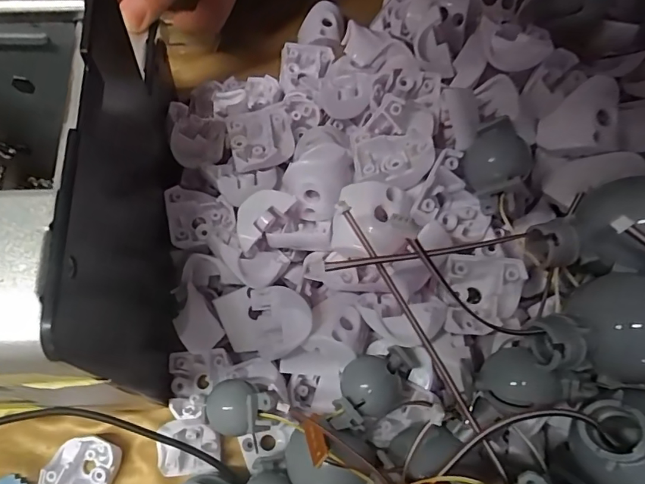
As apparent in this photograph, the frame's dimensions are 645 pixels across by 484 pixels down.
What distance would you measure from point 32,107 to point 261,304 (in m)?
0.12

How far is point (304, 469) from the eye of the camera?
18.9 cm

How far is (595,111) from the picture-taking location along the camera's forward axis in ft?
0.70

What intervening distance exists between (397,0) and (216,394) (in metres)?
0.25

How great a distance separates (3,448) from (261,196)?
0.586 feet

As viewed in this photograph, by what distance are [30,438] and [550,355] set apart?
0.24 m

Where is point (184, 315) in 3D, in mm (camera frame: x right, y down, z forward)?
(-65, 34, 207)

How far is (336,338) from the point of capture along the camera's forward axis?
0.653 ft

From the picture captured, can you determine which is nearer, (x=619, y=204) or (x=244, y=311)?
(x=619, y=204)

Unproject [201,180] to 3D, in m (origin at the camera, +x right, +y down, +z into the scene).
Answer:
(-0.068, -0.033, 0.252)

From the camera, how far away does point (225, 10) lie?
27.9 cm

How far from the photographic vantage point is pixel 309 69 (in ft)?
0.99

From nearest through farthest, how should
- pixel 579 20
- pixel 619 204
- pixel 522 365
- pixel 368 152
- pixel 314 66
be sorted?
pixel 522 365
pixel 619 204
pixel 368 152
pixel 579 20
pixel 314 66

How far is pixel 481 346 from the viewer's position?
0.670ft

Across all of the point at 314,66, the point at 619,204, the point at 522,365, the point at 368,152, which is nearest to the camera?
the point at 522,365

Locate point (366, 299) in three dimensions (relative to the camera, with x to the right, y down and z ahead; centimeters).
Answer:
(1.9, 2.7, 21.2)

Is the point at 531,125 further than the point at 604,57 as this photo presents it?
No

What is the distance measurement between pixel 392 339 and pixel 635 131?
14.3 centimetres

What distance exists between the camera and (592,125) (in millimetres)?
213

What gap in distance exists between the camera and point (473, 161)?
207mm

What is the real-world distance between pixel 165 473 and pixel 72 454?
0.158 feet

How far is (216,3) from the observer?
27.6 centimetres

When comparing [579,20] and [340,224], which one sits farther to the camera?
[579,20]
